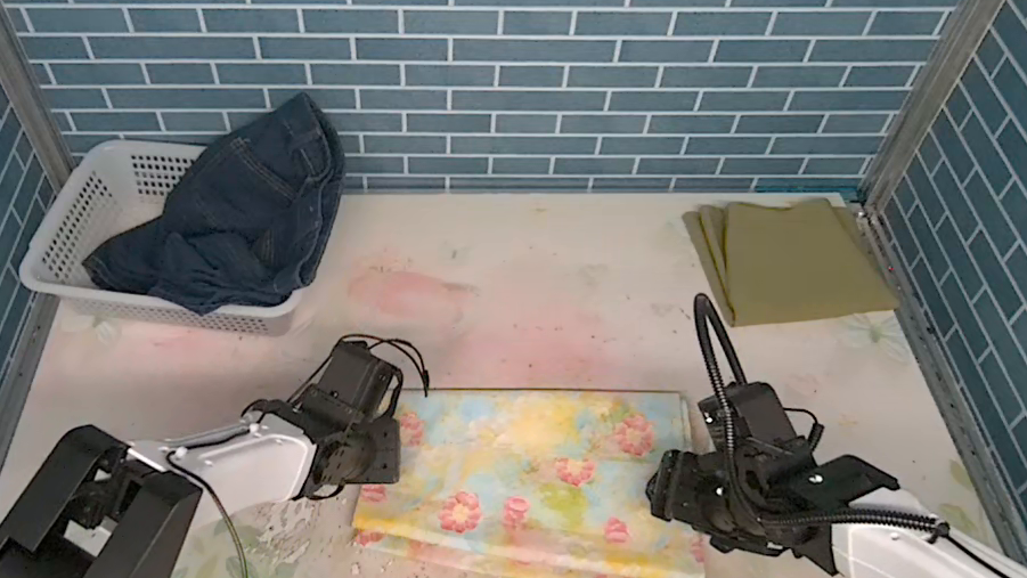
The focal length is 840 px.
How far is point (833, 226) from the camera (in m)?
1.174
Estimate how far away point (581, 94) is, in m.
1.142
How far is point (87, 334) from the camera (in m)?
1.089
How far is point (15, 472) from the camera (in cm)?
96.2
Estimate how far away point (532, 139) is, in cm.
120.6
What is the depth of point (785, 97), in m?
1.156
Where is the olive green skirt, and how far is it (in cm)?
(810, 259), 114.1 cm
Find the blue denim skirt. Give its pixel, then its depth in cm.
(255, 212), 116.2 cm
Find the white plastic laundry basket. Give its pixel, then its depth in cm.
(119, 179), 117.0 cm
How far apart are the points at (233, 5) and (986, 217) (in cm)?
96.4
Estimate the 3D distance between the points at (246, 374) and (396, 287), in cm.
23.1
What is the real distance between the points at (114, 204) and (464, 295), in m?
0.507
